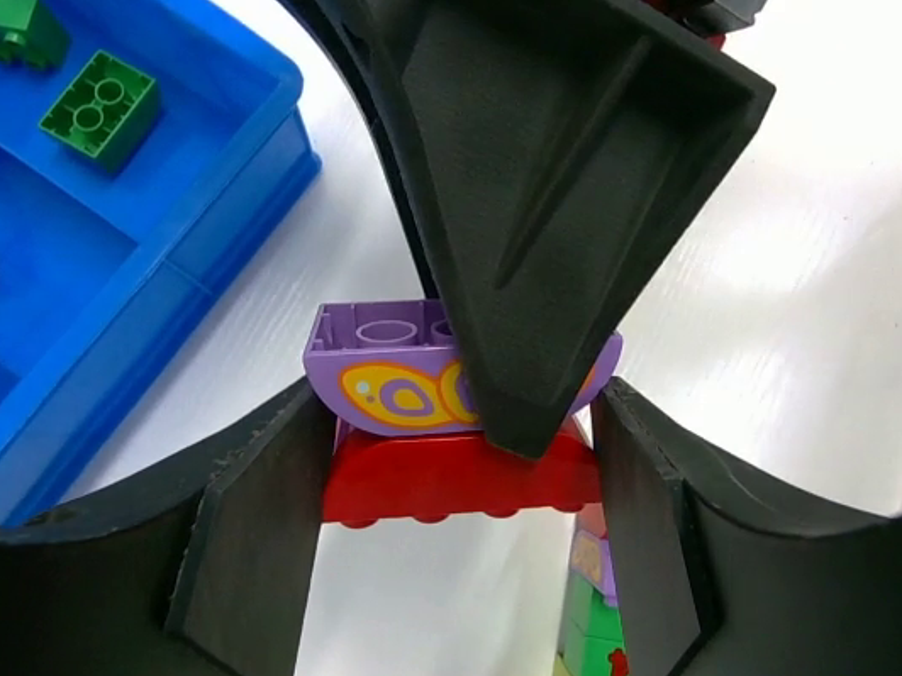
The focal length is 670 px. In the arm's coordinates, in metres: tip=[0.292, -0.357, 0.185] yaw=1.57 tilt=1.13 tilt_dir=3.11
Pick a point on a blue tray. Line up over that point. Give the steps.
Blue tray: at (63, 354)
Spot straight below the gripper: (462, 391)
Offset right in the image ≈ -0.137 m
Offset up in the image ≈ 0.025 m
Image right, in the arm's axes = (cos(yaw), sin(yaw)) = (cos(1.57), sin(1.57)) = (0.001, 1.000)
Image up, in the arm's axes = (-sin(yaw), cos(yaw)) = (-1.000, 0.001)
Move = offset right * image right + offset up * image up = -0.137 * (0.001, 1.000) + 0.025 * (-1.000, 0.001) = (-0.025, -0.137) m
New position = tip + move = (0.292, -0.357) + (-0.025, -0.137) = (0.267, -0.494) m
Length of the move = sqrt((-0.025)^2 + (-0.137)^2) = 0.139 m
Lined up already (within 0.02 m)? 0.139 >= 0.02, so no
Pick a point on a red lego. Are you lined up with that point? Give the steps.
Red lego: at (428, 478)
Spot straight below the gripper: (462, 391)
Offset right in the image ≈ -0.008 m
Offset up in the image ≈ -0.019 m
Image right, in the arm's axes = (cos(yaw), sin(yaw)) = (cos(1.57), sin(1.57)) = (0.001, 1.000)
Image up, in the arm's axes = (-sin(yaw), cos(yaw)) = (-1.000, 0.001)
Move = offset right * image right + offset up * image up = -0.008 * (0.001, 1.000) + (-0.019) * (-1.000, 0.001) = (0.019, -0.008) m
New position = tip + move = (0.292, -0.357) + (0.019, -0.008) = (0.311, -0.365) m
Length of the move = sqrt(0.019^2 + (-0.008)^2) = 0.021 m
Lined up (within 0.02 m)? 0.021 >= 0.02, so no
